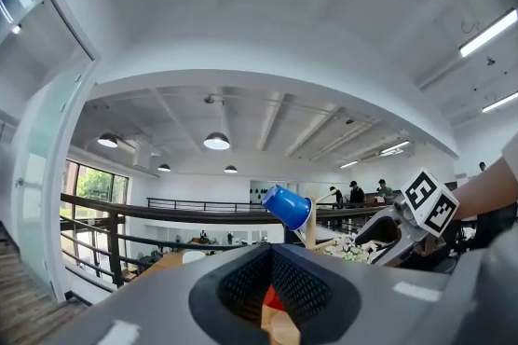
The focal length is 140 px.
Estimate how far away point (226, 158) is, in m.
6.56
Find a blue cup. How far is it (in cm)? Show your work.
Pixel: (291, 208)
Opposite edges: (264, 196), (308, 218)
Span in the image = √((308 − 264)² + (218 − 196)²) = 49 px
Physical span ≈ 8.6 cm
Distance = focal length × physical span ÷ span in the image = 140 × 8.6 ÷ 49 = 24.6 cm
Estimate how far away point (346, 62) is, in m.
1.34
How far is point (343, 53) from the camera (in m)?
1.38
